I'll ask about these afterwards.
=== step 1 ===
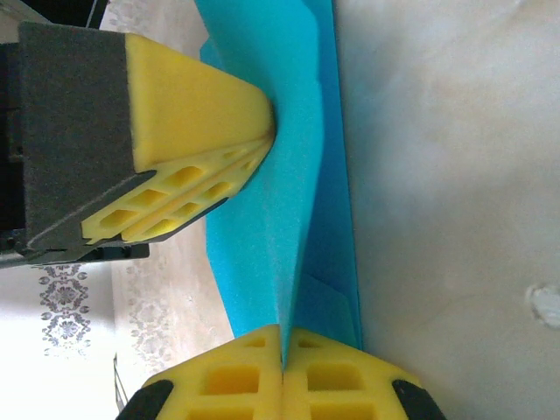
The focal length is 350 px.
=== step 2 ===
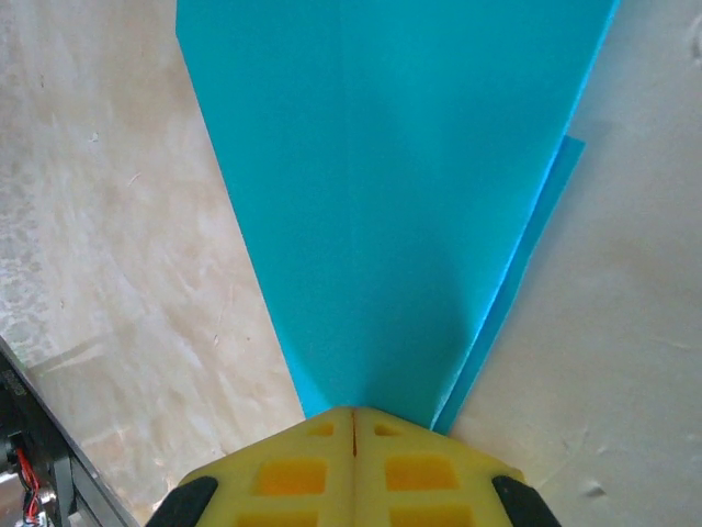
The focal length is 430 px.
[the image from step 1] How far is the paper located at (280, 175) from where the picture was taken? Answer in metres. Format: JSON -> {"answer_m": 0.096}
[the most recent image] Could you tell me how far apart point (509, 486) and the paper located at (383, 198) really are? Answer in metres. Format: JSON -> {"answer_m": 0.050}
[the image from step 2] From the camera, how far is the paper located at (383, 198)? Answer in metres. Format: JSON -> {"answer_m": 0.079}
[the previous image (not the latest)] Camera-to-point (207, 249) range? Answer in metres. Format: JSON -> {"answer_m": 0.158}
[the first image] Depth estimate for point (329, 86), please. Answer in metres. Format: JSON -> {"answer_m": 0.085}
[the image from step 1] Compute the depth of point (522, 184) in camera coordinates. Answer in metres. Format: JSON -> {"answer_m": 0.052}
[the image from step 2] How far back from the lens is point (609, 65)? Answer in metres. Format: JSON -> {"answer_m": 0.054}
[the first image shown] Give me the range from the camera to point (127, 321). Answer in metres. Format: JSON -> {"answer_m": 0.448}
